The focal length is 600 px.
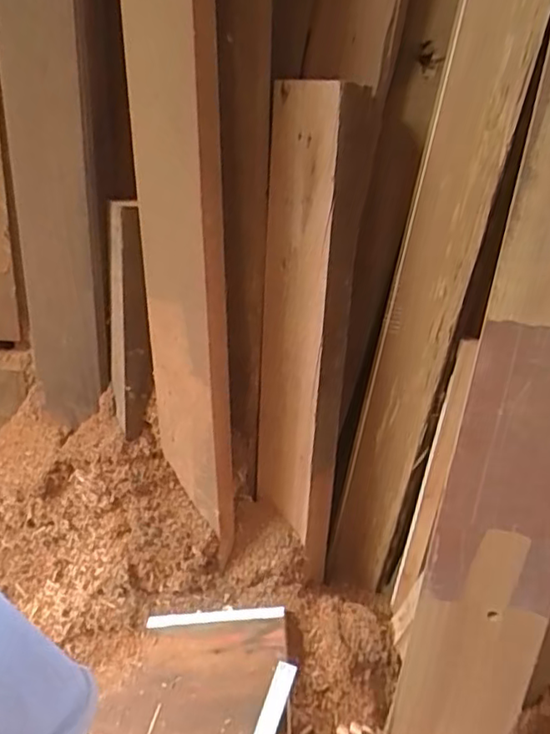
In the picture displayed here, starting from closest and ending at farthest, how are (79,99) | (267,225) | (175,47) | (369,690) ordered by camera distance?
(175,47) → (79,99) → (267,225) → (369,690)

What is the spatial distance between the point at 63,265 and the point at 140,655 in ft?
1.967

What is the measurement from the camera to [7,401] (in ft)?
3.284

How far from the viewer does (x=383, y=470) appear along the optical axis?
38.33 inches

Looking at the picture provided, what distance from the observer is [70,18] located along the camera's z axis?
680 millimetres

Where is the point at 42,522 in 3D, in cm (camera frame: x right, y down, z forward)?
(-37.3, 25.0, 96.2)

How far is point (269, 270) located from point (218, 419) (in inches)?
8.75

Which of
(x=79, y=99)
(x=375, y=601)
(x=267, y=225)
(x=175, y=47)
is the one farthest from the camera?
(x=375, y=601)

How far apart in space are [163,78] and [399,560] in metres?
0.822

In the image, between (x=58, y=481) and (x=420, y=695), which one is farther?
(x=58, y=481)

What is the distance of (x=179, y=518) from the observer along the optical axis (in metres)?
0.944

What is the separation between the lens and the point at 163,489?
3.085 feet

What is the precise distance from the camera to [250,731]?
83.3 centimetres

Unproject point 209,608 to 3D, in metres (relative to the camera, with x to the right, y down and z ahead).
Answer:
(-0.105, 0.388, 0.960)

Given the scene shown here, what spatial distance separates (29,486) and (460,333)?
2.305 ft

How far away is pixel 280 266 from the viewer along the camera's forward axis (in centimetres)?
83.5

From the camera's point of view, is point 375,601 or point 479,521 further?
point 375,601

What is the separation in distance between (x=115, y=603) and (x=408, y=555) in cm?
48.8

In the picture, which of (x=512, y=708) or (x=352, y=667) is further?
(x=352, y=667)

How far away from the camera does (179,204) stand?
0.824m

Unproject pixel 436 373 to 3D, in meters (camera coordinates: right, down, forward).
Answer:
(0.236, 0.010, 0.882)

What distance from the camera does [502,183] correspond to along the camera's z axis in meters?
0.762

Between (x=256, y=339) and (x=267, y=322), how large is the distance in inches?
1.66
